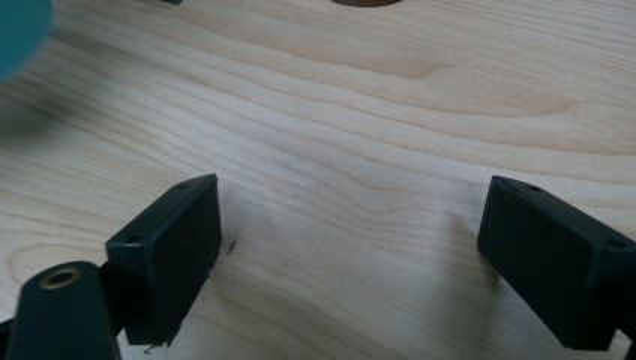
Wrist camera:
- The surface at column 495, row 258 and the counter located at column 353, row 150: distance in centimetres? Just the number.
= 5.6
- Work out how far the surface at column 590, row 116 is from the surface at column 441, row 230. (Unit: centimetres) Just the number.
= 7.9
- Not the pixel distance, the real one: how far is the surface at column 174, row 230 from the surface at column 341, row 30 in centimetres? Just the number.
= 11.8
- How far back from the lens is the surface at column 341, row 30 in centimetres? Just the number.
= 14.7
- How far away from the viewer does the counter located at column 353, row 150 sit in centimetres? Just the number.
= 11.8
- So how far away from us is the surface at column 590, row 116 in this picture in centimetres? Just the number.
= 12.4
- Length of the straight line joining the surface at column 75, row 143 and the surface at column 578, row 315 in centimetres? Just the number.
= 15.6
